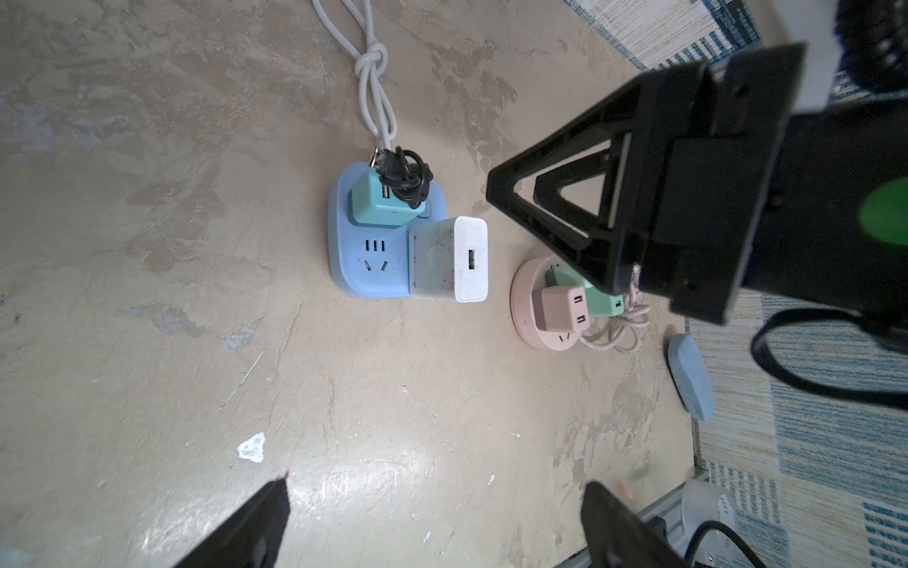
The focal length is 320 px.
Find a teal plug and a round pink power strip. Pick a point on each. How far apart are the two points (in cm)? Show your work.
Teal plug: at (376, 208), depth ≈ 20.2 cm
Round pink power strip: at (528, 282), depth ≈ 35.1 cm
Offset in the image plane ≈ 14.6 cm
Depth offset = 35.1 - 20.2 = 14.9 cm
Distance = sqrt(offset in the image plane^2 + depth offset^2) = sqrt(14.6^2 + 14.9^2) = 20.9 cm
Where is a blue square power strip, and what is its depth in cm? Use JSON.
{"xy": [367, 249], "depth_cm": 22.9}
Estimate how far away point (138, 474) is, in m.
0.185
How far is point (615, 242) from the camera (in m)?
0.116
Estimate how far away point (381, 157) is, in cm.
17.5
